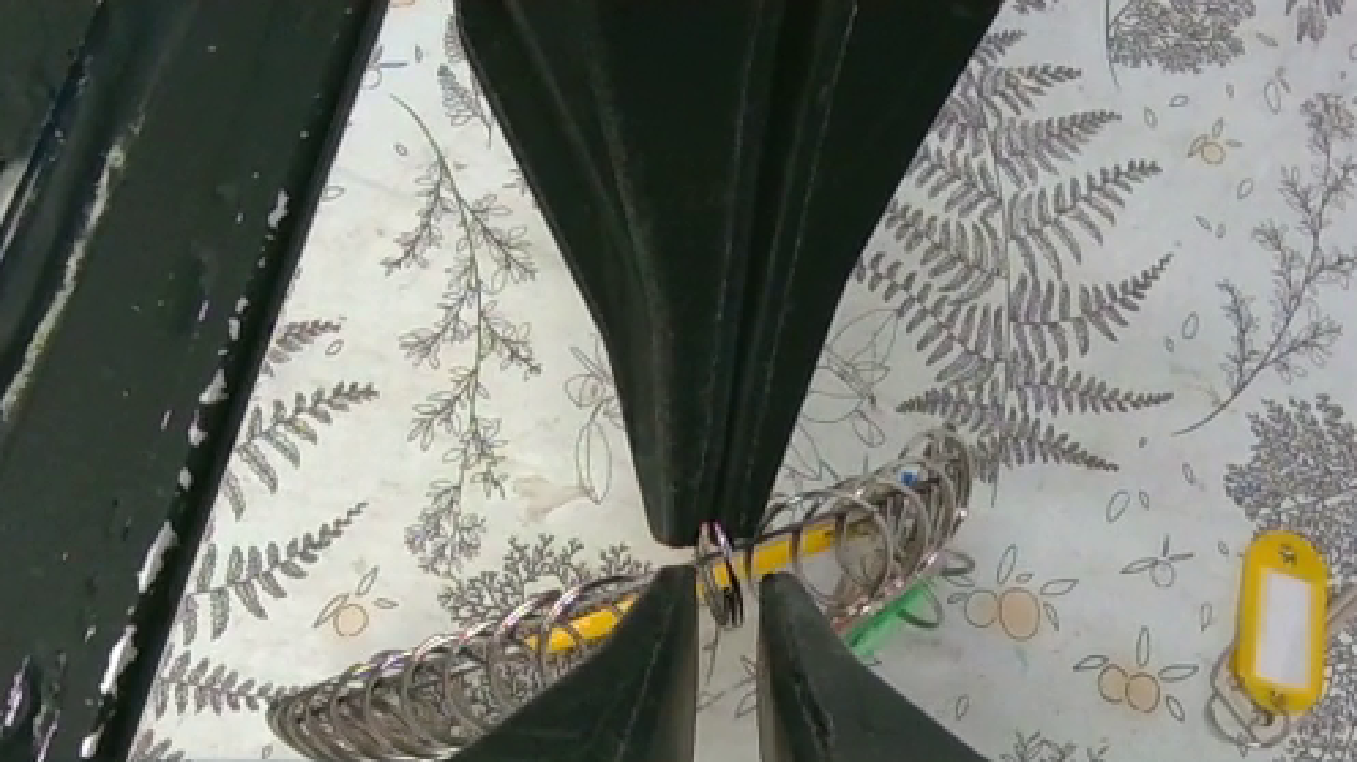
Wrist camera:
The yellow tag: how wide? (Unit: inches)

about 0.9 inches

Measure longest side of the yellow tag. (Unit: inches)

about 1.9 inches

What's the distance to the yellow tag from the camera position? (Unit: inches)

about 10.7 inches

